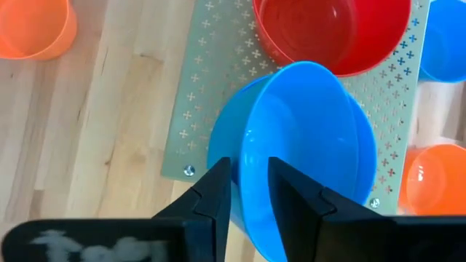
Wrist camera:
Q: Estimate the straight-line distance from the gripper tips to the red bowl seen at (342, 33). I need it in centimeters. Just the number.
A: 16.6
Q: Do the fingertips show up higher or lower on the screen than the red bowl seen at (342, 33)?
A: lower
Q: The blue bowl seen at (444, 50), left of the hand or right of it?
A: right
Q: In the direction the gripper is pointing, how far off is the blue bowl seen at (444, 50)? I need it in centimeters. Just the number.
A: 29.6
